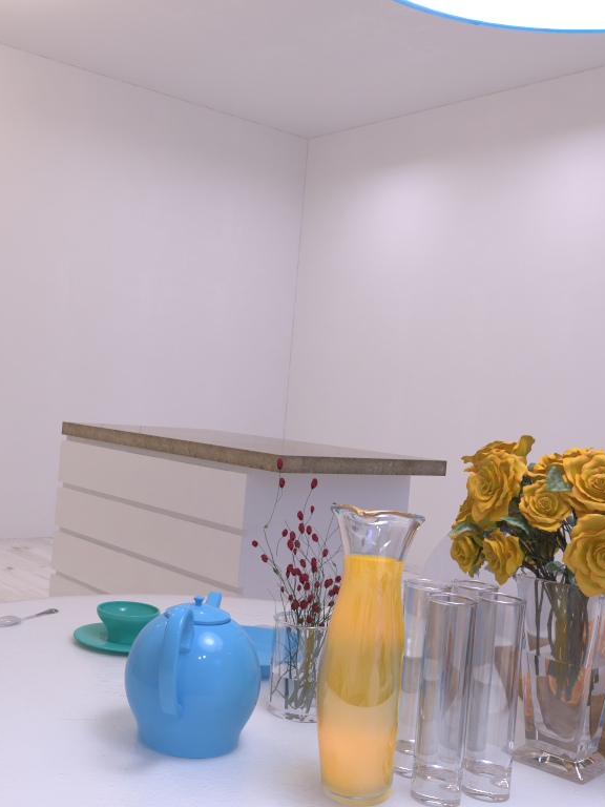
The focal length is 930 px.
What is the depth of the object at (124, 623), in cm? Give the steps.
Edge pixels: (97, 612), (159, 612)
True size ≈ 8.6 cm
Apparent size = 159 - 97 = 62 px
Depth = focal length * true size / apparent size = 930 * 8.6 / 62 = 129.0 cm
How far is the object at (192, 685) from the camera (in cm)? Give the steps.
Edge pixels: (196, 597), (196, 758)
True size ≈ 16.4 cm
Apparent size = 758 - 597 = 161 px
Depth = focal length * true size / apparent size = 930 * 16.4 / 161 = 94.7 cm
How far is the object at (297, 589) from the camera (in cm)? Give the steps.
Edge pixels: (279, 457), (279, 716)
True size ≈ 29.6 cm
Apparent size = 716 - 457 = 259 px
Depth = focal length * true size / apparent size = 930 * 29.6 / 259 = 106.3 cm
